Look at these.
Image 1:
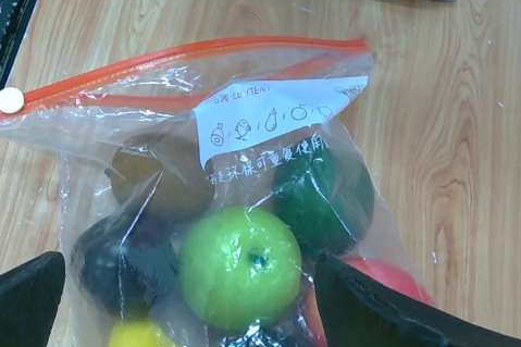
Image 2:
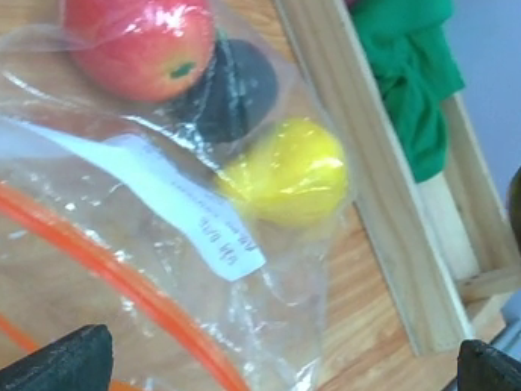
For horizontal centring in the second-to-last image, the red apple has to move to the left.
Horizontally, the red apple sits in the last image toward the left.
